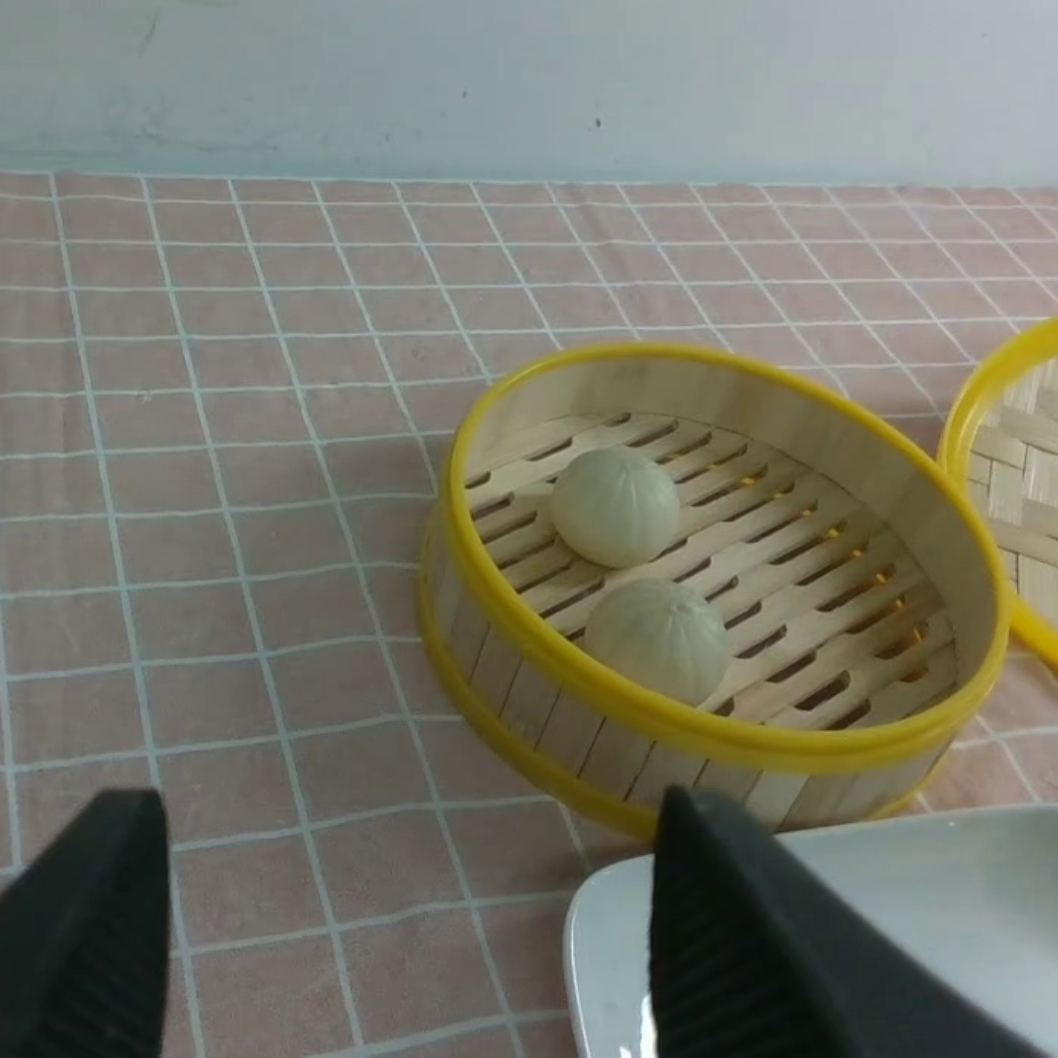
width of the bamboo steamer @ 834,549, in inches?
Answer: 8.2 in
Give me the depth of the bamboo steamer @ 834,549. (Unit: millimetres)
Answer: 596 mm
